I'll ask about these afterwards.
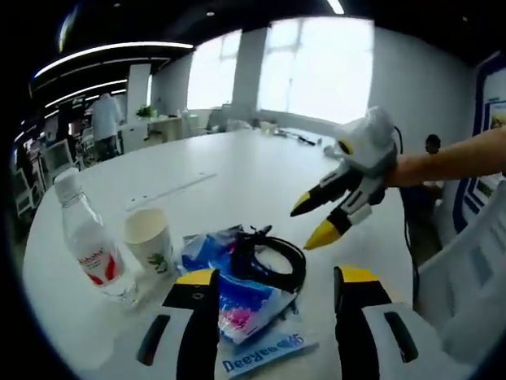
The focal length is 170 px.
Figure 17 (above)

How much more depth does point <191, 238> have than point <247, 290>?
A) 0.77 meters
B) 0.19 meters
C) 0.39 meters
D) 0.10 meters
D)
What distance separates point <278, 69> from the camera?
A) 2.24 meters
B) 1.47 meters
A)
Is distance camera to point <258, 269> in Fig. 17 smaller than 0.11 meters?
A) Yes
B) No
B)
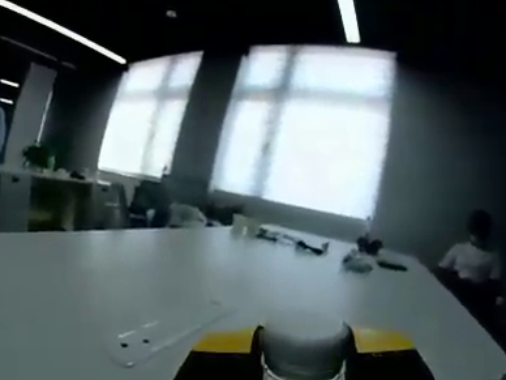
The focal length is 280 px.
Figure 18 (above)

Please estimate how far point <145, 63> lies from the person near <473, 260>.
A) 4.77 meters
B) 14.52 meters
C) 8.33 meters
A)
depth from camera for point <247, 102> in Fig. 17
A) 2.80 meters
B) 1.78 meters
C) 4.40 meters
A)
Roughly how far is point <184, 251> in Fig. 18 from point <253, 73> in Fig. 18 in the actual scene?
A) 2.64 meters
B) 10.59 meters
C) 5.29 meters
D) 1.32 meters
A)
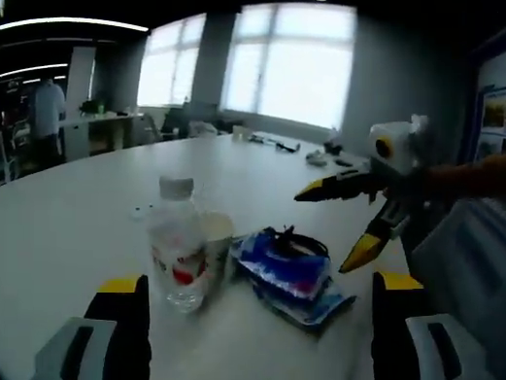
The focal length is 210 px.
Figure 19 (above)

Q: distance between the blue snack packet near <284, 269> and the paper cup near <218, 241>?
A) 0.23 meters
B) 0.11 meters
B)
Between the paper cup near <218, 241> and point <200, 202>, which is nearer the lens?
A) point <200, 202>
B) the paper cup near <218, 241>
B)
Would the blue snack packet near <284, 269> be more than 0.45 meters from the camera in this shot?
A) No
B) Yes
A)
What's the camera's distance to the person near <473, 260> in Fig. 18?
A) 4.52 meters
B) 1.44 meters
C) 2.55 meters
B)
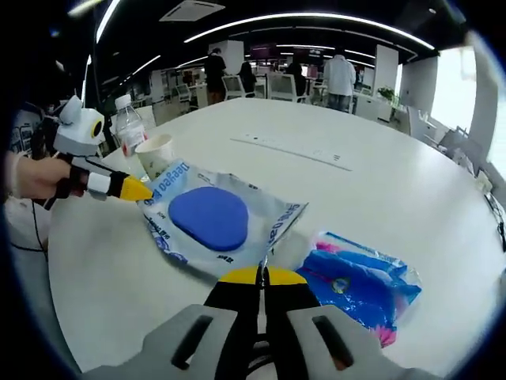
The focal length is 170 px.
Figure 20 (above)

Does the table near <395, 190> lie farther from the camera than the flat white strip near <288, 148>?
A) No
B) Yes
A)
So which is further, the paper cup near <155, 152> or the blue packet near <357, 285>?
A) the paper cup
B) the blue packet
A)
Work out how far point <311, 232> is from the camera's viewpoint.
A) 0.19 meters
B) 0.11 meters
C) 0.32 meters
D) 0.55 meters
A)
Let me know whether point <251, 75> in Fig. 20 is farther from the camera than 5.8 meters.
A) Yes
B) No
B)
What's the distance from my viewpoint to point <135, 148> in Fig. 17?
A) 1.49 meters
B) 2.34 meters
B)
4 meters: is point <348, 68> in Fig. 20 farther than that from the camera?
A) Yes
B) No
B)
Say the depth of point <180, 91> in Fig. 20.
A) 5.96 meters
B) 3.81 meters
B)
